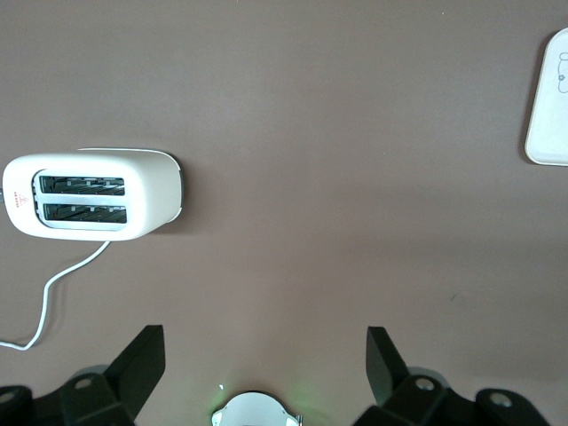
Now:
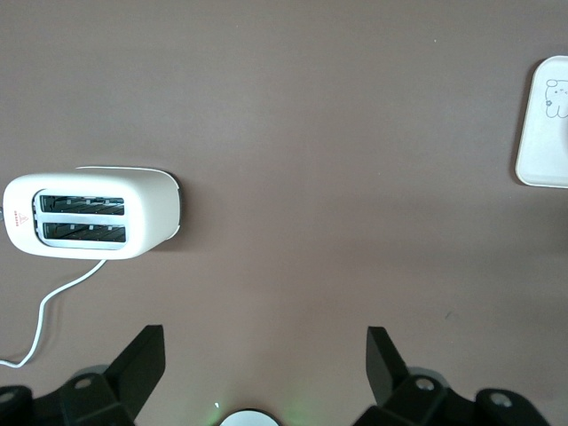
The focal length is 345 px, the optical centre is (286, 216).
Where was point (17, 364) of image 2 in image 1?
[23, 346]
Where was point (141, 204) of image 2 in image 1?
[142, 185]
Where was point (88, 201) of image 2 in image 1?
[88, 182]
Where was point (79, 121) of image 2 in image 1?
[78, 102]
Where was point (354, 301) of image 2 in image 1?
[358, 283]
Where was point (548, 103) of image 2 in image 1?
[561, 77]
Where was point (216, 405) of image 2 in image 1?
[221, 387]
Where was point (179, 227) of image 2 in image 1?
[181, 209]
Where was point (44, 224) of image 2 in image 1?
[45, 205]
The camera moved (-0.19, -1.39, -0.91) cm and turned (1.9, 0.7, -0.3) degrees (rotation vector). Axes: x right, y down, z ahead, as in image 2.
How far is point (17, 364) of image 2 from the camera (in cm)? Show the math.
Match in image 1: (23, 346)
Lens distortion: small
Corrected for the turn = (23, 346) rotated by (-1.9, -0.7, 0.3) degrees = (12, 359)
Parallax in x = 12 - 17 = -5 px, too small to triangulate
Estimated depth ≈ 74.0 cm
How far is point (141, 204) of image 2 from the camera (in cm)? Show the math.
Match in image 1: (142, 185)
Lens distortion: small
Corrected for the turn = (142, 185) rotated by (-1.9, -0.7, 0.3) degrees = (138, 196)
Parallax in y = 196 - 204 = -8 px, too small to triangulate
Estimated depth ≈ 51.3 cm
